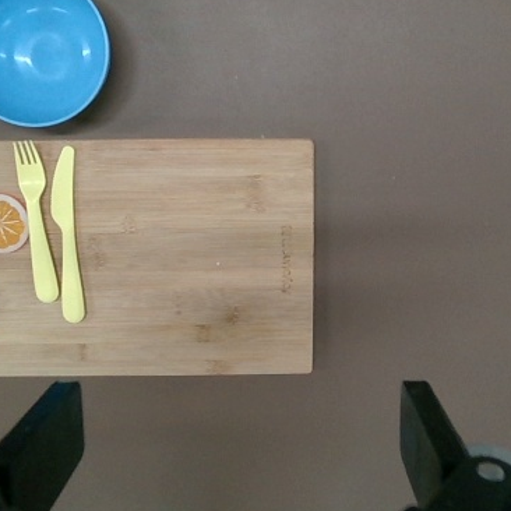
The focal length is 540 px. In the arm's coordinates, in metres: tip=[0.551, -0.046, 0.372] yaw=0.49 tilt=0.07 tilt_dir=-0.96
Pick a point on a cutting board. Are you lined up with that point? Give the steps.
Cutting board: pixel (196, 225)
Where the gripper would land: (263, 192)
Error right in the picture ≈ -0.067 m
Error up in the picture ≈ -0.031 m
Picture right, in the arm's axes = (cos(yaw), sin(yaw)) = (cos(0.49), sin(0.49)) = (0.882, 0.471)
Picture up, in the arm's axes = (-sin(yaw), cos(yaw)) = (-0.471, 0.882)
Move = error right × picture right + error up × picture up = -0.067 × (0.882, 0.471) + (-0.031) × (-0.471, 0.882) = (-0.044, -0.059) m
Target = tip + move = (0.551, -0.046) + (-0.044, -0.059) = (0.507, -0.105) m
Distance to move = √((-0.044)² + (-0.059)²) = 0.074 m
Lined up (within 0.02 m)? 0.074 ≥ 0.02, so no
